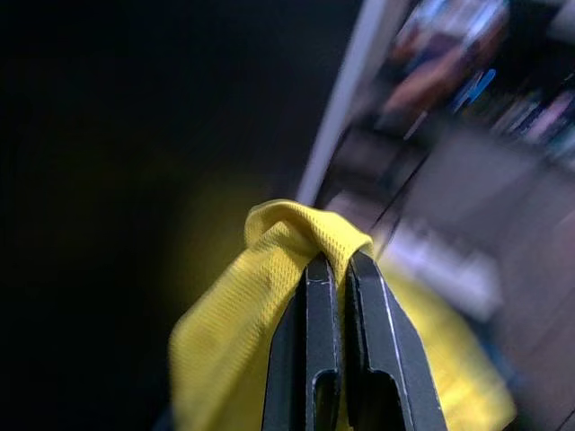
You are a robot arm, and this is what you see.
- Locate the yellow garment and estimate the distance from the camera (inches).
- (x=269, y=269), 4.4in
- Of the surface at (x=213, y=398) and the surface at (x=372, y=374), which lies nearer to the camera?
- the surface at (x=372, y=374)
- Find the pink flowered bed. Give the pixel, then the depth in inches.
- pink flowered bed not visible
